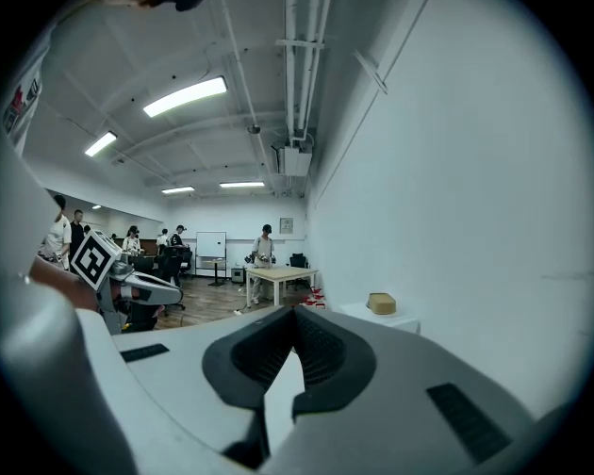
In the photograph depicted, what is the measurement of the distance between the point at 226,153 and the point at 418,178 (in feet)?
13.01

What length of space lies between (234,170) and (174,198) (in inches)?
140.82

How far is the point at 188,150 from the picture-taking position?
273.2cm

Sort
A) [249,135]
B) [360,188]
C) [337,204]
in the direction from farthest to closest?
[249,135]
[337,204]
[360,188]

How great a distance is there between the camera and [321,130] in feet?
7.26

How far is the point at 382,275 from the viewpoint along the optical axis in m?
0.82

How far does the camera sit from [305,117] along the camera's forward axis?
1527 millimetres

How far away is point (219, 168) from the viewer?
3.71m

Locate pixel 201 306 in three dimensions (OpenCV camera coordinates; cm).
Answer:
(-191.6, 140.5, 239.8)

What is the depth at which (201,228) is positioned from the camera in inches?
196.33

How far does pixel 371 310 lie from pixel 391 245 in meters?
0.38

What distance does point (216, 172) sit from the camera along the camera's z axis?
3.91m

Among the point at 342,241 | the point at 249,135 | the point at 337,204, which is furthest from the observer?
the point at 249,135

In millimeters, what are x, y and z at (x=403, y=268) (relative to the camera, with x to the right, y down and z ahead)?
(549, 160, 638)

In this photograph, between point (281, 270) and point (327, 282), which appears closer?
point (327, 282)

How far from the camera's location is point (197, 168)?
11.648 ft

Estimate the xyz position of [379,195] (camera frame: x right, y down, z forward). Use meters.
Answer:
(0.540, -0.273, 0.841)

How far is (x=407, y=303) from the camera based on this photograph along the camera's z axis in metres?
0.58

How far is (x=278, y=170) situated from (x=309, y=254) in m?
2.52

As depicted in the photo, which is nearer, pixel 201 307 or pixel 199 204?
pixel 201 307

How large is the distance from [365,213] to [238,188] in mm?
4894

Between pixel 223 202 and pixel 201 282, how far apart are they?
3.07 metres

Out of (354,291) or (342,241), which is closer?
(354,291)
